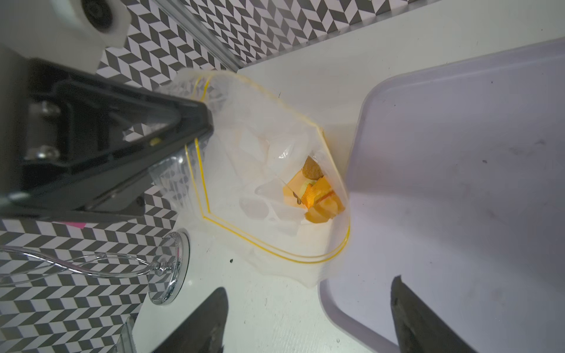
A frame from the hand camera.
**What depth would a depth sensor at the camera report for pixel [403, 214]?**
8 in

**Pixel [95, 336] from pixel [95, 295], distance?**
4 in

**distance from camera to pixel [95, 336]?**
19 in

